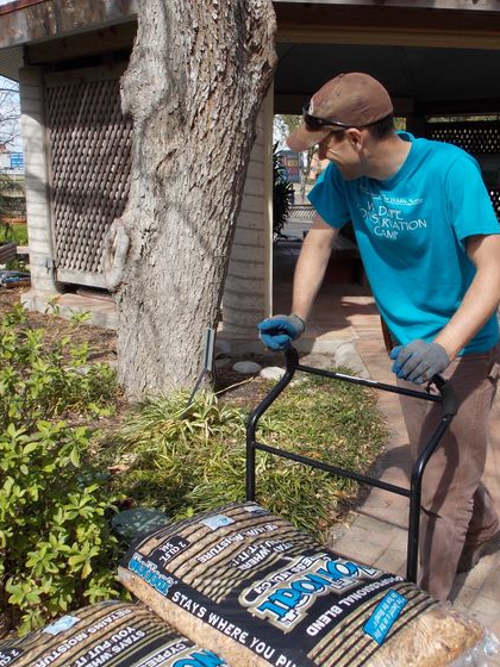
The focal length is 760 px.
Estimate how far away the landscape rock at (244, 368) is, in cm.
594.9
